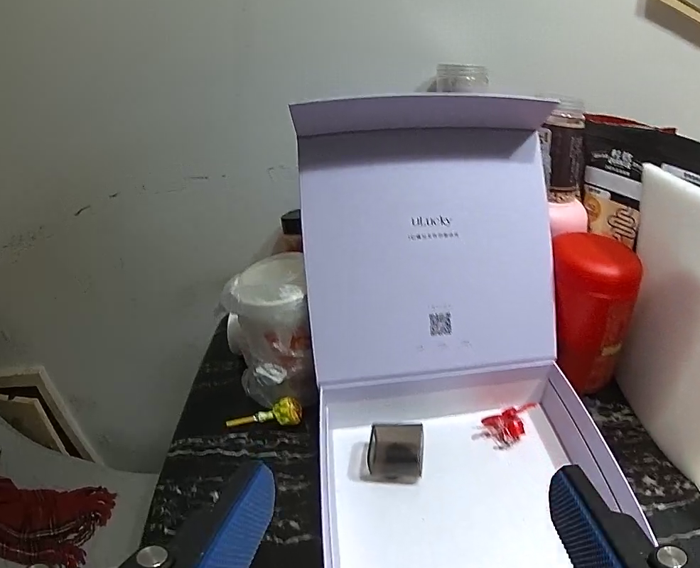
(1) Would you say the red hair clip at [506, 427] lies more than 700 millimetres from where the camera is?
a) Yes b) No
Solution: b
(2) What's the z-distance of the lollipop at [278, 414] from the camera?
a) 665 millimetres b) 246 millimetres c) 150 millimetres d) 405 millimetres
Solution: d
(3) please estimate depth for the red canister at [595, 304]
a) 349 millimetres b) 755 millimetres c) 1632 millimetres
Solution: a
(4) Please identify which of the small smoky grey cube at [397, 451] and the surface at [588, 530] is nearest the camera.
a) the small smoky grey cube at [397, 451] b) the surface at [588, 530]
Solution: b
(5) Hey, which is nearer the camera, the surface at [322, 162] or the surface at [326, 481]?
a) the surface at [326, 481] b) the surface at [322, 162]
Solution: a
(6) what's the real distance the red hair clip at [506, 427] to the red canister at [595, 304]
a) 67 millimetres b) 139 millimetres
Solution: b
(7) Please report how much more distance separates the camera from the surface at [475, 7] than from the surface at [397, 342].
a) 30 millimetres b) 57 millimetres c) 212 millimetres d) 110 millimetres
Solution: b
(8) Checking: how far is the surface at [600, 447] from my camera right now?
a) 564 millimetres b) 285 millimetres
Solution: b
